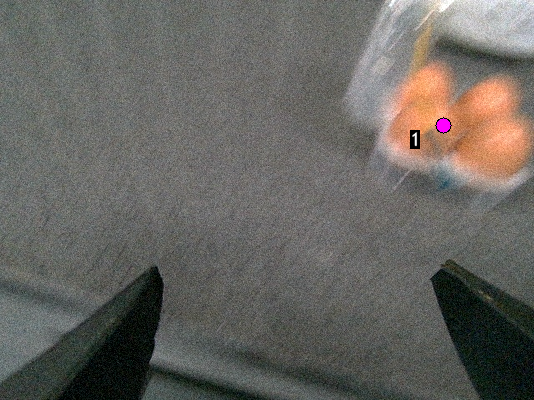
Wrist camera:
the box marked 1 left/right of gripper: right
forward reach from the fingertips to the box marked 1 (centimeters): 13
